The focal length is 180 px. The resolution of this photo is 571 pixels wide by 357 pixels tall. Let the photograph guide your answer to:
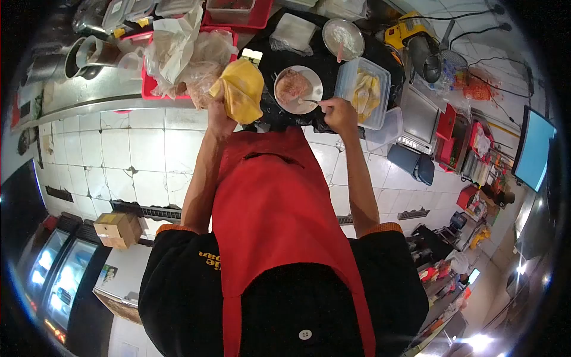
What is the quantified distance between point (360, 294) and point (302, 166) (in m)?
0.34

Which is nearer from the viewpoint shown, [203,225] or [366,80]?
[203,225]

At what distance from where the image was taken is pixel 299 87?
57.0cm

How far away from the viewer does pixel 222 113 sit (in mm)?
372

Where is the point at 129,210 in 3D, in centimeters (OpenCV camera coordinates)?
(-159.5, 32.6, 141.4)

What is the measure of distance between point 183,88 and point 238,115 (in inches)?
9.36

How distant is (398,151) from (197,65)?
7.502ft

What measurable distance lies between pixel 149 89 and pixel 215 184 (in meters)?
0.40

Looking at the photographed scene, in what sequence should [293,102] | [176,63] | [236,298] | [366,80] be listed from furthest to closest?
[293,102]
[366,80]
[176,63]
[236,298]

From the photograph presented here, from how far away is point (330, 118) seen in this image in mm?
447

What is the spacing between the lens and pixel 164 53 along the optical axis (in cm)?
36.1

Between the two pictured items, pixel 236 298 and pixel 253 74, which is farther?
pixel 253 74

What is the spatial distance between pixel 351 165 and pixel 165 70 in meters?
0.56

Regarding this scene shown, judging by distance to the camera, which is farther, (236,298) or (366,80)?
(366,80)

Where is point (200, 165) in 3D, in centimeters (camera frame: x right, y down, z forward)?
(-18.8, -3.2, 39.4)

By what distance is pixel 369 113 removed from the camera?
0.58 m

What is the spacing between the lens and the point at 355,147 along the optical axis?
1.407 feet

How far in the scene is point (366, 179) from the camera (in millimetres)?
438

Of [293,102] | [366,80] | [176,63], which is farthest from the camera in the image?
[293,102]

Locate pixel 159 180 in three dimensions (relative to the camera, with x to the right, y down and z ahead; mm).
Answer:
(-1132, 6, 1426)

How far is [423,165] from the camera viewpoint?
1.44 metres

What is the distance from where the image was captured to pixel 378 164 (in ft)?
6.40

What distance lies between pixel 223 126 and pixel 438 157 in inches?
82.19
